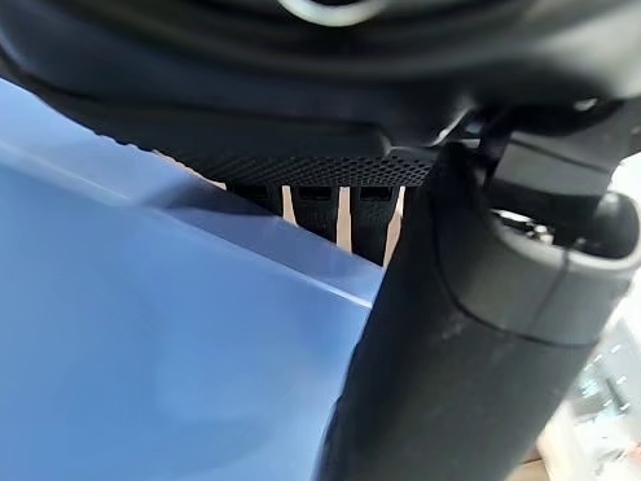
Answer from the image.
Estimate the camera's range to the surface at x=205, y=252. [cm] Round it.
roughly 10 centimeters
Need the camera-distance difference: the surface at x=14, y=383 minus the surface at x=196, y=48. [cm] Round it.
roughly 5 centimeters
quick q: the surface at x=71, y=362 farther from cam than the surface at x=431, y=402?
yes
